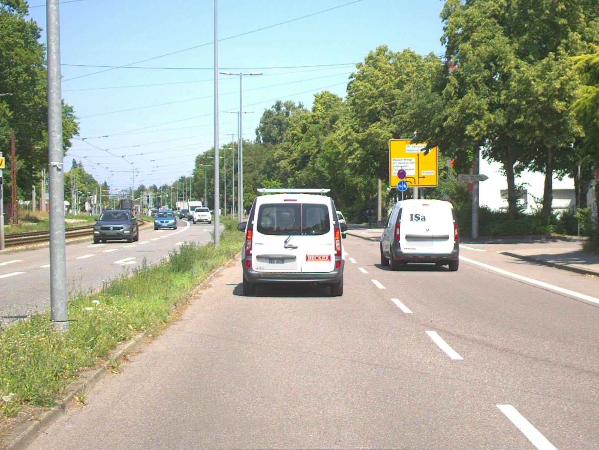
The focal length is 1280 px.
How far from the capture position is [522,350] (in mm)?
14103

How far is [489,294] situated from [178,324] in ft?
28.1

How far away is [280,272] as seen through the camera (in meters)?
21.2

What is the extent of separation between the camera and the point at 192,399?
407 inches

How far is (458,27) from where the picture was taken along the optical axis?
6171cm

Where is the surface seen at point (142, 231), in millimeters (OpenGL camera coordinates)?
(-7398, -312, -60590)

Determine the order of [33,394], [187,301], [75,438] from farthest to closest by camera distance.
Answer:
[187,301]
[33,394]
[75,438]

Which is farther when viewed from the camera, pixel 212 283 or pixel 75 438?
pixel 212 283

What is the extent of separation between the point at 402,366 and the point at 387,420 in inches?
133

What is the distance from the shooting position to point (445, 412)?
9.79 m

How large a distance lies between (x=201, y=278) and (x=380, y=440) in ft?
48.5

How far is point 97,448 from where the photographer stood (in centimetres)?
827

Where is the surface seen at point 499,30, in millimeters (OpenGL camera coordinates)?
(9434, 9059, -60220)

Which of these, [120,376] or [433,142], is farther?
[433,142]

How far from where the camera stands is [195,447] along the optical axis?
8.24 m

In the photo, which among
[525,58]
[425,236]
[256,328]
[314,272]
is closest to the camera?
[256,328]

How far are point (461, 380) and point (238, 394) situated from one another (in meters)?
2.22

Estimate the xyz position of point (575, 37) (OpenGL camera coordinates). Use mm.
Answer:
(12705, 8533, -58764)

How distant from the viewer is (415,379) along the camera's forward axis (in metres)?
11.7

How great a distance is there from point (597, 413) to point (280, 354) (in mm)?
4526

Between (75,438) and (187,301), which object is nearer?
(75,438)

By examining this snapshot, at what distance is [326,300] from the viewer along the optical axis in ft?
70.9

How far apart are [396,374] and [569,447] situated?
11.9ft
